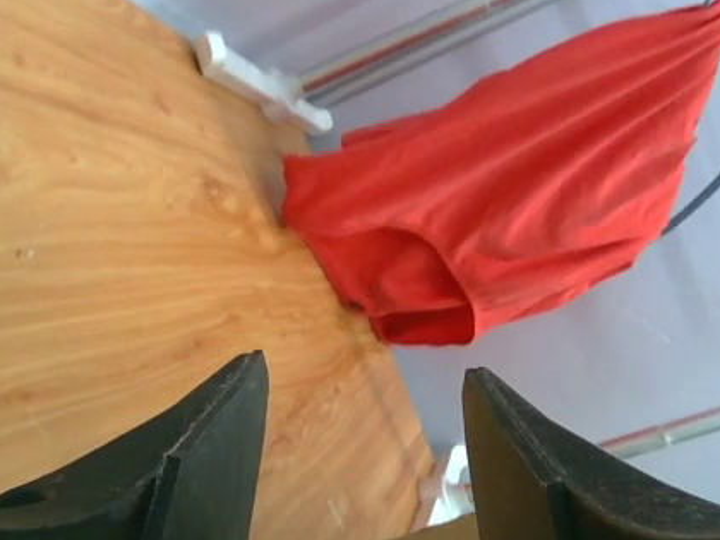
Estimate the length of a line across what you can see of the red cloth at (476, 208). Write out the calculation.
Actual size ~ 39.0 cm
Edges: (325, 272), (699, 116)
Size in the image = sqrt((699 - 325)**2 + (272 - 116)**2) = 405 px
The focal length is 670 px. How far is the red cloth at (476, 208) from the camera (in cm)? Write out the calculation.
Depth = focal length * actual size / size in the image = 670 * 39.0 / 405 = 64.5 cm
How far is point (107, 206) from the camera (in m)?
0.359
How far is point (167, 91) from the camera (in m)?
0.497
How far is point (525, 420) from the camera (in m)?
0.105
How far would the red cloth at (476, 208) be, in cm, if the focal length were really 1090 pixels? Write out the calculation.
Depth = focal length * actual size / size in the image = 1090 * 39.0 / 405 = 105.0 cm
